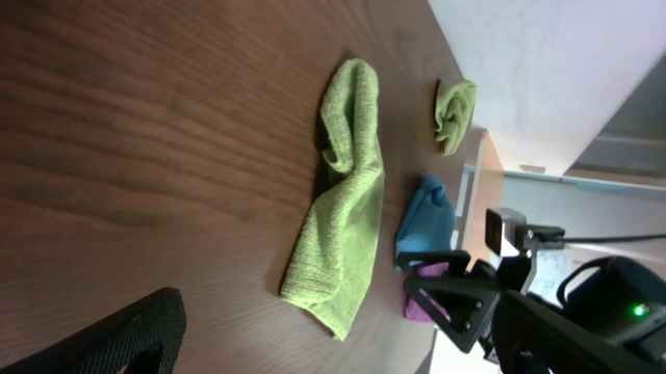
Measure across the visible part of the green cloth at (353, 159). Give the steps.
Actual size ~ 27.2 cm
Edges: (318, 318), (373, 70)
Apparent size = sqrt((373 - 318)**2 + (318 - 70)**2) = 254 px
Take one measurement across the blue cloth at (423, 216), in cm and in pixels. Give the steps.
Actual size ~ 9.0 cm
Edges: (404, 216), (454, 216)
Apparent size = 454 - 404 = 50 px
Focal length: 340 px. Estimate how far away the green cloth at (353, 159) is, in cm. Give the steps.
Distance = focal length * actual size / apparent size = 340 * 27.2 / 254 = 36.4 cm
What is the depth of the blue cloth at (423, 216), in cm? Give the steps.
Distance = focal length * actual size / apparent size = 340 * 9.0 / 50 = 61.2 cm
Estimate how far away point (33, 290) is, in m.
0.152
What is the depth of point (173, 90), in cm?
19.4
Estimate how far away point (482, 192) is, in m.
1.462
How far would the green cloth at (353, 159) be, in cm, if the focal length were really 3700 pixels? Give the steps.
Distance = focal length * actual size / apparent size = 3700 * 27.2 / 254 = 396.2 cm
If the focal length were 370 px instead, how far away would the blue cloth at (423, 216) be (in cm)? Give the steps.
Distance = focal length * actual size / apparent size = 370 * 9.0 / 50 = 66.6 cm
